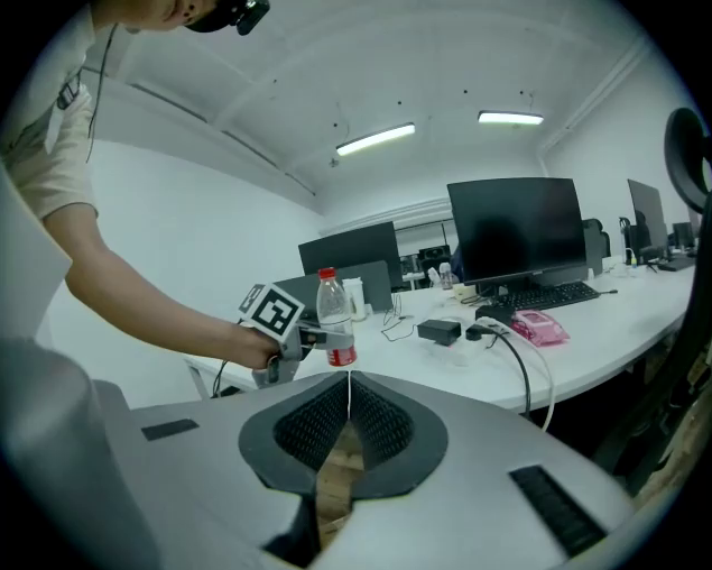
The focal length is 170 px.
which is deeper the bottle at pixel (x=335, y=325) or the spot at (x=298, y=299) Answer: the spot at (x=298, y=299)
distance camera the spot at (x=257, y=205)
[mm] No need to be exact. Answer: 2074 millimetres
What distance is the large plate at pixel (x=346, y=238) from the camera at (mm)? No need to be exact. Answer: I can't answer that: there isn't a large plate in the photo.
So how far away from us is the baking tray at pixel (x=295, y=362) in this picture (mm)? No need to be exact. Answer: I can't tell, because I don't see any baking tray.
